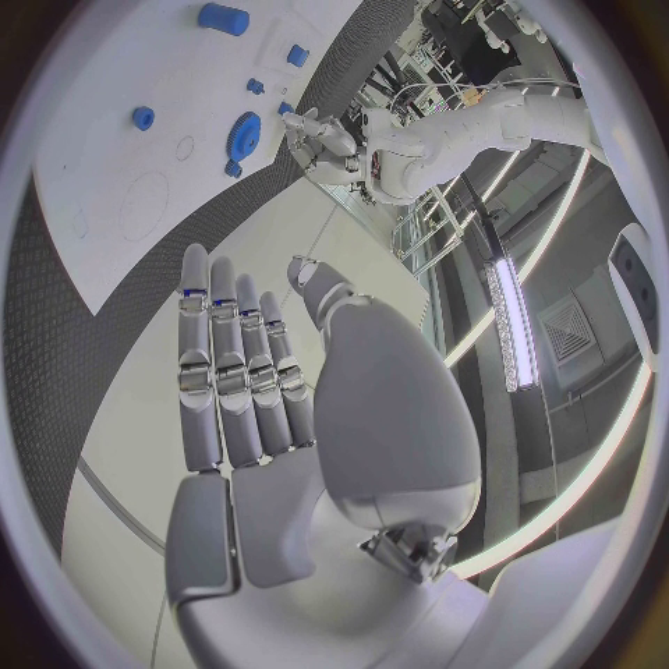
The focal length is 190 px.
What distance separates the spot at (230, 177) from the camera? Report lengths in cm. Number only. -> 24.3
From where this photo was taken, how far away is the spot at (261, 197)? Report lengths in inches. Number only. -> 17.4
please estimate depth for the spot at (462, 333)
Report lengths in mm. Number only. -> 2250
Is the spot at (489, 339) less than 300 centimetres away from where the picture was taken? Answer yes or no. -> Yes
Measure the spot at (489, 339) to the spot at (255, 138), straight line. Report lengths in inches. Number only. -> 116.1
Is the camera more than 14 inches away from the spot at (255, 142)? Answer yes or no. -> No
